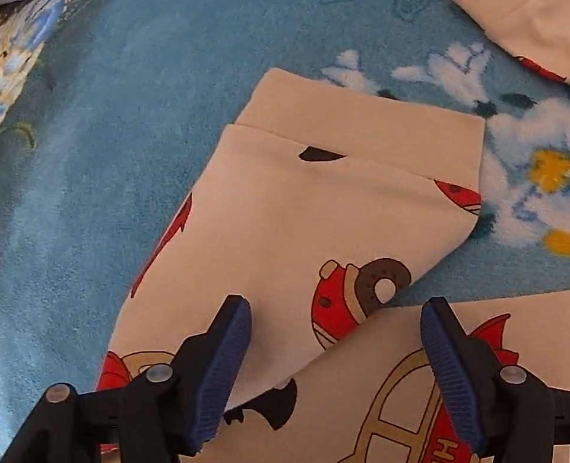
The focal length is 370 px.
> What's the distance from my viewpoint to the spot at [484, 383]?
7.0 centimetres
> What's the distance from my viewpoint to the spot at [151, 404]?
7.0 centimetres
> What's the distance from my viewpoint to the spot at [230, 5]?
18.2 centimetres
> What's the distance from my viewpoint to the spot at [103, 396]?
7.8 centimetres
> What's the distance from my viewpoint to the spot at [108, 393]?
7.9 centimetres
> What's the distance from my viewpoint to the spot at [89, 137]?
18.8 centimetres
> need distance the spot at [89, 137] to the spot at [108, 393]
16.0 centimetres
